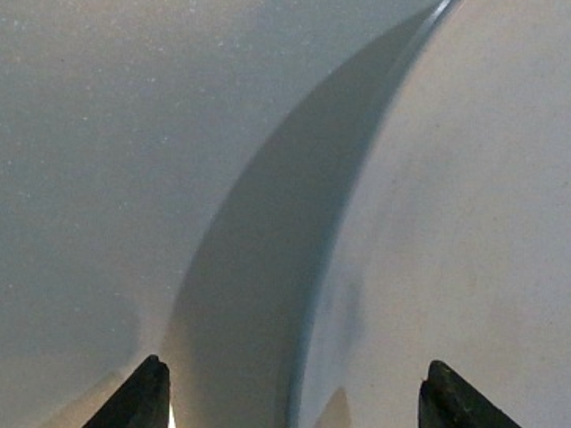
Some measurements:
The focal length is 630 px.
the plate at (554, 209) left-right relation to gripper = Right.
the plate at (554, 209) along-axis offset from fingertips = 3.6 cm.
